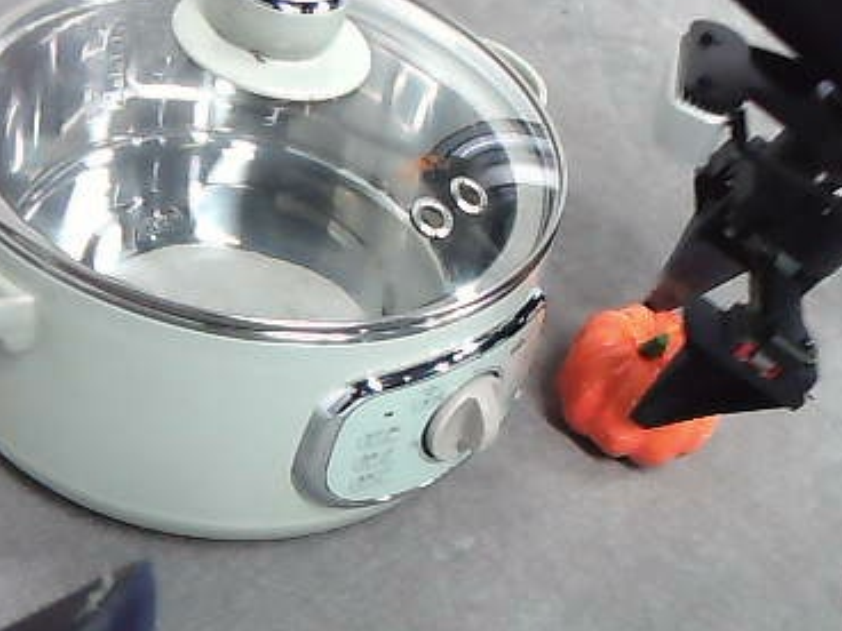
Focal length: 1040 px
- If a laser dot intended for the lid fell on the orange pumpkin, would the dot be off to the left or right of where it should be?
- right
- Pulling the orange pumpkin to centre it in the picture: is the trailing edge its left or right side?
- right
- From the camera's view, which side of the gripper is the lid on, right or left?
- left
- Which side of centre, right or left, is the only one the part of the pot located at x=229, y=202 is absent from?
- right
